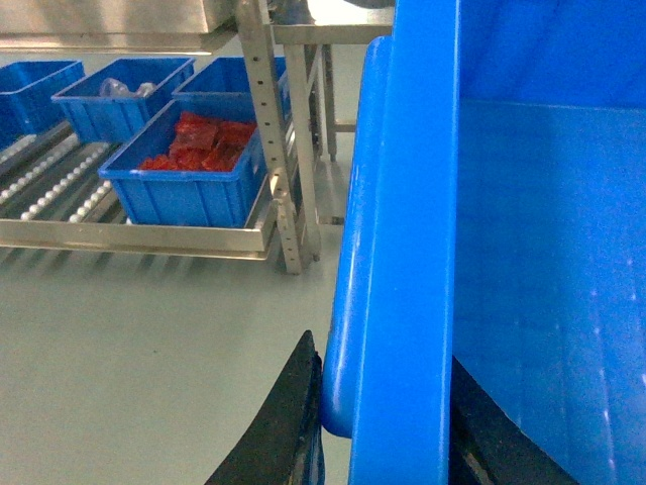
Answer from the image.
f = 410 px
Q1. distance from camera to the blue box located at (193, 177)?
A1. approx. 95.6 centimeters

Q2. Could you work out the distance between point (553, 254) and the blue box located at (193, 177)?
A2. approx. 87.1 centimeters

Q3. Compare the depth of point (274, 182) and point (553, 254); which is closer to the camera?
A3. point (553, 254)

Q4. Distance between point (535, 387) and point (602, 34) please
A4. approx. 20.0 centimeters

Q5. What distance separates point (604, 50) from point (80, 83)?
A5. approx. 167.6 centimeters

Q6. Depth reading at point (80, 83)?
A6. approx. 143.7 centimeters

